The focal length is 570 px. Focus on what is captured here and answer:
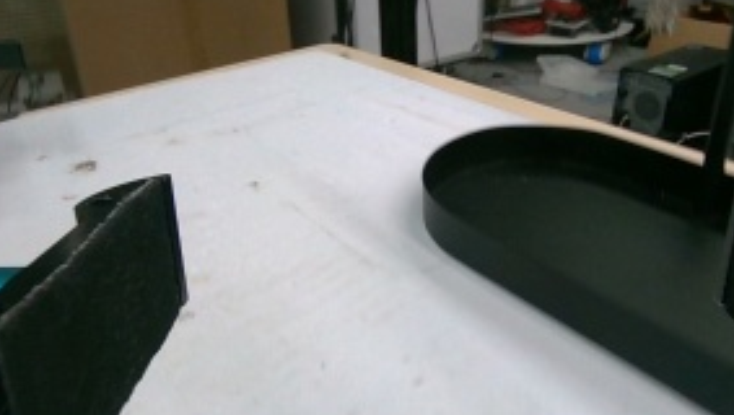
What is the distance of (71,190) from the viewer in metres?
0.43

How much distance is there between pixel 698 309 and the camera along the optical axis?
0.28 metres

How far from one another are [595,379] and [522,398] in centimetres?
3.4

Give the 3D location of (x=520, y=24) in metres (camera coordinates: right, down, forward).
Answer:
(0.819, -0.980, 2.930)

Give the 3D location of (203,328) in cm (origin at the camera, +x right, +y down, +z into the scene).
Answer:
(-8.2, 6.0, 29.0)

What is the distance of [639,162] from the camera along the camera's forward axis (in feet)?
1.23

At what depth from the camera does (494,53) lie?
119.18 inches

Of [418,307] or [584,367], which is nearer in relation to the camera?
[584,367]

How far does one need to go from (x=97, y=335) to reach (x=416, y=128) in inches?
17.23

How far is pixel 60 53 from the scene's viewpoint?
2368 mm

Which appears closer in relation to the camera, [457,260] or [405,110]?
[457,260]

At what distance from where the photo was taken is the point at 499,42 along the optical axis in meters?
2.97

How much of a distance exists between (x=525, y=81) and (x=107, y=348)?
9.087 feet

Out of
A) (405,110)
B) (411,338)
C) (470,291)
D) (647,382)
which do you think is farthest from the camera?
(405,110)

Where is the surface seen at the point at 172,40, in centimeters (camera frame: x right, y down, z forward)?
(-65.4, -56.6, 189.1)

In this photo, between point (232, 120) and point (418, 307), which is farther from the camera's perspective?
point (232, 120)

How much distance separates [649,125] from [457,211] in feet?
4.74

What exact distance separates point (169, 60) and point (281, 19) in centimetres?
42.5

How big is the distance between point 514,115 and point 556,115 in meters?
0.04

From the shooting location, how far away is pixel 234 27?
1.98 metres

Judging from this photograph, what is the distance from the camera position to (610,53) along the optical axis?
2.94m

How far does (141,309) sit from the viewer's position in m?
0.08

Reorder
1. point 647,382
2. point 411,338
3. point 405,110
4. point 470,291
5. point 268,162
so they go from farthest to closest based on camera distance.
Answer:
point 405,110 > point 268,162 > point 470,291 > point 411,338 > point 647,382
